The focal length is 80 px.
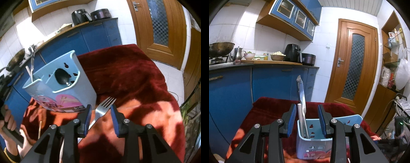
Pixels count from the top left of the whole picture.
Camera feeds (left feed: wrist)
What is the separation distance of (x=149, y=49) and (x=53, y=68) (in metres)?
1.337

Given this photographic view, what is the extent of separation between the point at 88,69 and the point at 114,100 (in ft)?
0.495

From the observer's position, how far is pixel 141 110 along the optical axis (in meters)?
0.118

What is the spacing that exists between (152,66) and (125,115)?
0.491 ft

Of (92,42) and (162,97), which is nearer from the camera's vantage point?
(162,97)

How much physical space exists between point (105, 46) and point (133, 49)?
2.675 feet

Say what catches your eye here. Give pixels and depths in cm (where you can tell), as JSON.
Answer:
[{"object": "wooden chopstick", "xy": [39, 129]}, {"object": "holder", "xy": [70, 92], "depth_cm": 11.9}, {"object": "dark spoon", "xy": [62, 77], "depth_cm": 15.4}, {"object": "steel fork", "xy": [104, 107], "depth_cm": 15.2}]

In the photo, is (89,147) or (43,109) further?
(43,109)

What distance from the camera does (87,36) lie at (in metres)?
0.717

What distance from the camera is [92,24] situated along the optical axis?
2.228 feet

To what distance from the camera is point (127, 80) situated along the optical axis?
0.177 metres

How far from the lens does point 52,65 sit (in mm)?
146

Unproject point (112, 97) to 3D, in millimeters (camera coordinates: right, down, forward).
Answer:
(28, 24, 180)

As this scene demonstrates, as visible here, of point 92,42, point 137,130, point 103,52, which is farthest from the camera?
point 92,42

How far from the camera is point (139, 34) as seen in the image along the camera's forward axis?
895 mm

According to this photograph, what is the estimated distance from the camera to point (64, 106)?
5.88 inches

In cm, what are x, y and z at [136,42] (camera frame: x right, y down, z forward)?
(60.4, -75.5, 103.0)

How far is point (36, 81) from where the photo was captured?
0.312ft
